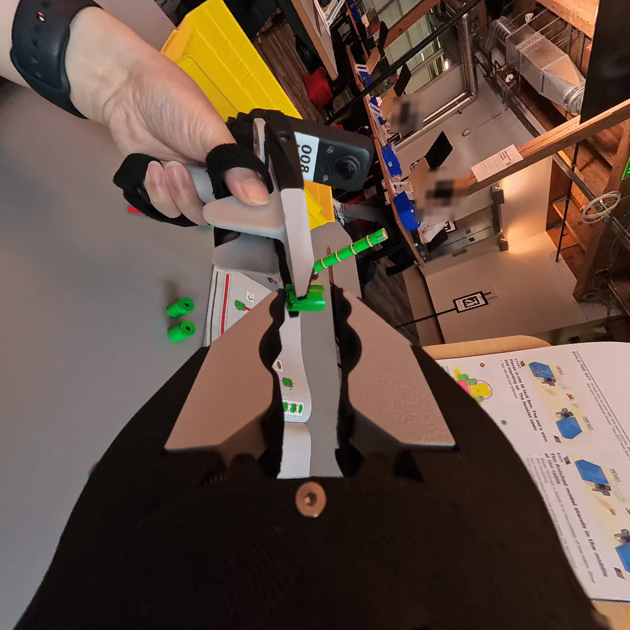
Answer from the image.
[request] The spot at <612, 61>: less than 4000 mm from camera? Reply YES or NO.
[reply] YES
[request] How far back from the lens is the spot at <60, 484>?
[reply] About 171 mm.
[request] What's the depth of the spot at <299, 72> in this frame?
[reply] The spot at <299, 72> sits about 3793 mm away.
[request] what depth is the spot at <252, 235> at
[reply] I'd say 196 mm.
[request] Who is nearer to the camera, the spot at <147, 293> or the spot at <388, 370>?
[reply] The spot at <388, 370>, it seems.
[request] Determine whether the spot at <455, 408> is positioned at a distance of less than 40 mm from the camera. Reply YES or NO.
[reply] NO
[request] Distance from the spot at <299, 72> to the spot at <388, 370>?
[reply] It comes to 5105 mm.
